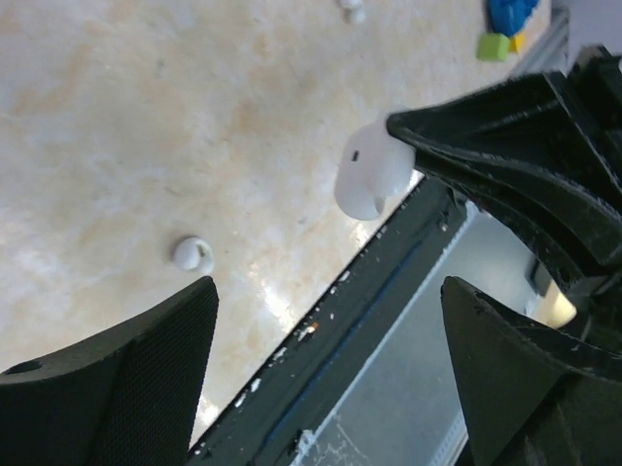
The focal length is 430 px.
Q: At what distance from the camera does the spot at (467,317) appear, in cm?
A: 12 cm
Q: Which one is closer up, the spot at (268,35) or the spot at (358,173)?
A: the spot at (358,173)
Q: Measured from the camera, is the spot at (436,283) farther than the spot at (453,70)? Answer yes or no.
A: yes
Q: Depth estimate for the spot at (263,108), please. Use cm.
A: 29 cm
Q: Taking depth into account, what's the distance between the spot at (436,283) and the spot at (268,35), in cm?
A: 38 cm
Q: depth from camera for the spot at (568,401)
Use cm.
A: 7 cm
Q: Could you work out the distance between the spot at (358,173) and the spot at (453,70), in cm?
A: 30 cm
